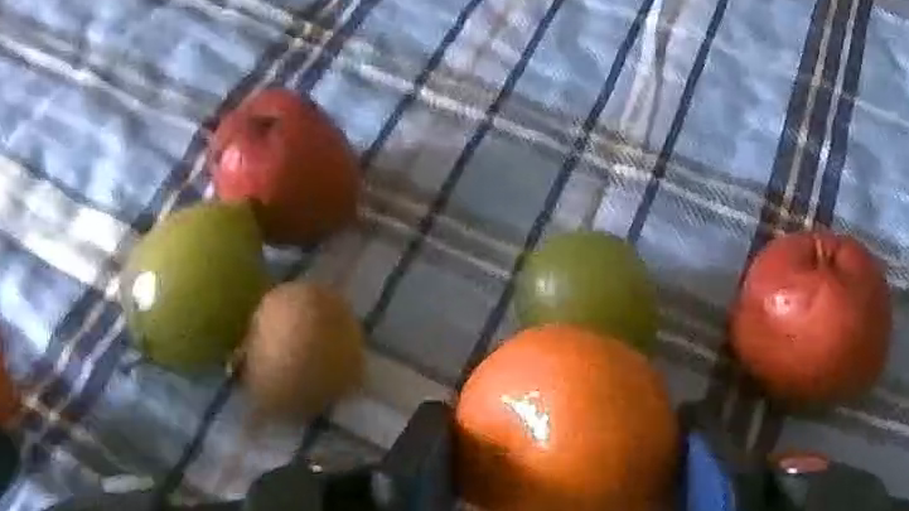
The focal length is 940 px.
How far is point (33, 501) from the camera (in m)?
0.144
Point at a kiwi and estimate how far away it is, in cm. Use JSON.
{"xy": [303, 348], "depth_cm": 15.8}
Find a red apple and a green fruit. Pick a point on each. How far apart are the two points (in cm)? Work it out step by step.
Red apple: pixel (811, 321), depth ≈ 16.4 cm
Green fruit: pixel (586, 289), depth ≈ 16.9 cm
Gap in the image plane ≈ 4.1 cm
Depth gap = 16.9 - 16.4 = 0.5 cm
Distance = sqrt(gap in the image plane^2 + depth gap^2) = sqrt(4.1^2 + 0.5^2) = 4.1 cm
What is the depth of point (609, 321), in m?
0.168
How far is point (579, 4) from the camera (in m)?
0.248
